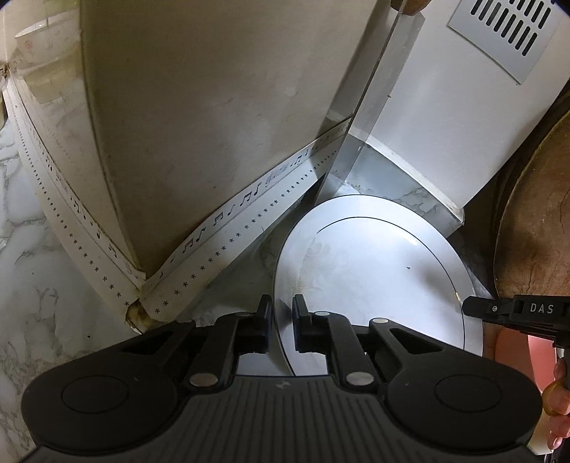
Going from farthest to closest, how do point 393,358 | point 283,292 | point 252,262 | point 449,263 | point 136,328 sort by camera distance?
point 449,263 → point 252,262 → point 283,292 → point 136,328 → point 393,358

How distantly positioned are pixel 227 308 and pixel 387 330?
11.9 cm

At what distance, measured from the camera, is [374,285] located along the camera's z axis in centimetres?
21.0

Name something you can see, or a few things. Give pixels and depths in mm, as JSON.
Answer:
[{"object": "round white plate", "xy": [371, 271], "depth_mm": 214}]

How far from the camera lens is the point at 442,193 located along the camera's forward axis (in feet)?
0.780

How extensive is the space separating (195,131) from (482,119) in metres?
0.236

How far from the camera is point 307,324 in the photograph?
0.350ft

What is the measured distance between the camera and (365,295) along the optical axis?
204 millimetres

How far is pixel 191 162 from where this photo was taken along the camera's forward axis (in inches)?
3.32

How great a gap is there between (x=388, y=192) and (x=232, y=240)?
0.195 m

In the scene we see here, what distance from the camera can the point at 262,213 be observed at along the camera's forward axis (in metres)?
0.157

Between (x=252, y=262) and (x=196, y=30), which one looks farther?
(x=252, y=262)

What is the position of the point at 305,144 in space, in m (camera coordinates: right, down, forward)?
(0.016, -0.063, 0.175)

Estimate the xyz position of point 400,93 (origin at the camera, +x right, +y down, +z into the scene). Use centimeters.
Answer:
(10.9, -13.2, 20.2)

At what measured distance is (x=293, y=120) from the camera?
129 mm

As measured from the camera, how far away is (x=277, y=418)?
0.046 meters

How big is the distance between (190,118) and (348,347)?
0.083 m

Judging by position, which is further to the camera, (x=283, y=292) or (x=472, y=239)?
(x=472, y=239)
